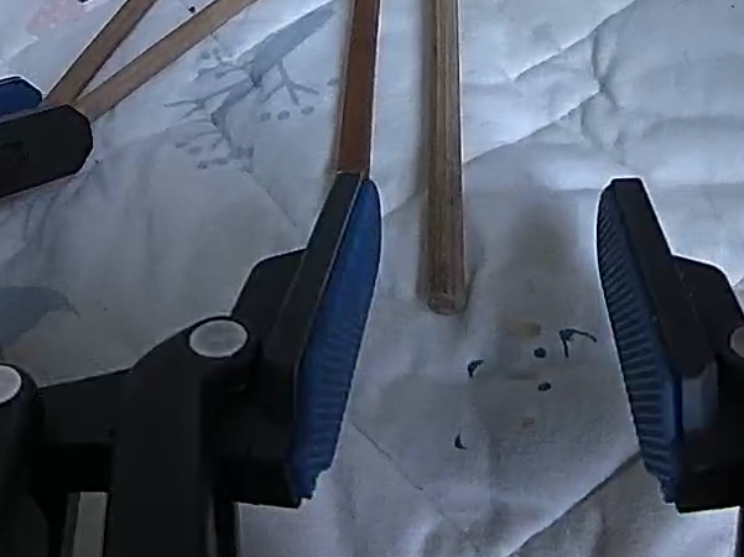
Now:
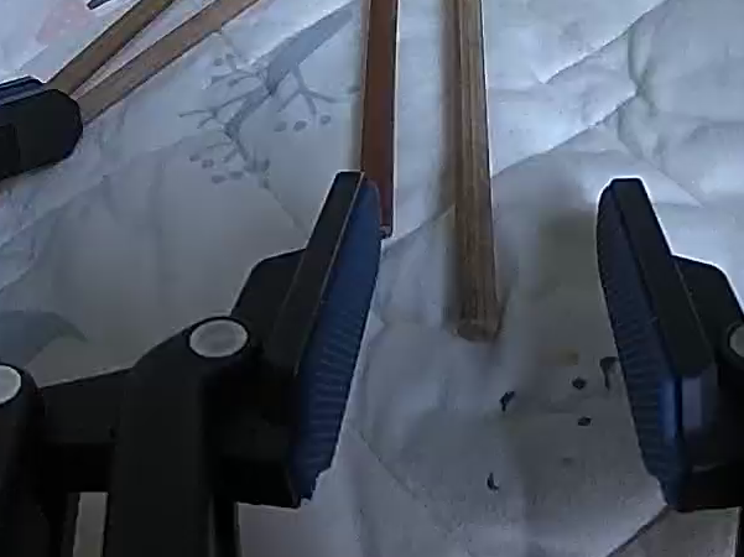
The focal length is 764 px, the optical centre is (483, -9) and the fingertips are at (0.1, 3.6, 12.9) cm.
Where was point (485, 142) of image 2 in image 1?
[458, 132]
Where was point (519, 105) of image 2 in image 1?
[489, 100]
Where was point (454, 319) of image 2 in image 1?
[425, 294]
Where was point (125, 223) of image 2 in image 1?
[116, 204]
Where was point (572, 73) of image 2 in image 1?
[539, 71]
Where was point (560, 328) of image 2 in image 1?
[524, 303]
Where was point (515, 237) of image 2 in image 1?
[484, 220]
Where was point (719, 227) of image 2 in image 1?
[673, 214]
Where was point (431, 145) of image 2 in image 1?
[407, 134]
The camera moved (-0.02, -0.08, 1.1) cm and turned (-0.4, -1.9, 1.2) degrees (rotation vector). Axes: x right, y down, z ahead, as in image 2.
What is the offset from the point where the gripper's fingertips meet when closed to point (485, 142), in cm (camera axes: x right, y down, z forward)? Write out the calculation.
Match in image 1: (458, 132)
Lens distortion: small
Corrected for the turn = (458, 132) rotated by (0.4, 1.9, -1.2) degrees = (486, 127)
Parallax in y = 127 - 142 = -15 px
Pixels from centre = 127 - (-9) = 136 px
Depth = (focal length · move down - pixels from centre · move ahead) / parallax = (764 · (-0.08) - 136 · 1.1) / (-15) = (-61.12 - 149.6) / (-15) = -210.72 / (-15) = 14.0 cm
Right of the camera = (x - centre x) · depth / focal length = (485 - 483) · 14.0 / 764 = 0.0 cm
Down from the camera = (y - centre y) · depth / focal length = (142 - (-9)) · 14.0 / 764 = 2.8 cm
Offset = (right, down, depth) - fingertips = (0.0, 2.8, 14.0) - (0.1, 3.6, 12.9) = (-0.1, -0.8, 1.1) cm
Is that point where the fingertips would close? maybe
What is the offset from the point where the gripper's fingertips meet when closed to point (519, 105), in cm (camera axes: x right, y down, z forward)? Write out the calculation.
Match in image 1: (489, 100)
Lens distortion: small
Corrected for the turn = (489, 100) rotated by (0.4, 1.9, -1.2) degrees = (517, 94)
Parallax in y = 94 - 105 = -11 px
Pixels from centre = 94 - (-9) = 103 px
Depth = (focal length · move down - pixels from centre · move ahead) / parallax = (764 · (-0.08) - 103 · 1.1) / (-11) = (-61.12 - 113.3) / (-11) = -174.42 / (-11) = 15.9 cm
Right of the camera = (x - centre x) · depth / focal length = (519 - 483) · 15.9 / 764 = 0.7 cm
Down from the camera = (y - centre y) · depth / focal length = (105 - (-9)) · 15.9 / 764 = 2.4 cm
Offset = (right, down, depth) - fingertips = (0.7, 2.4, 15.9) - (0.1, 3.6, 12.9) = (0.6, -1.2, 3.0) cm
Is that point where the fingertips would close? no
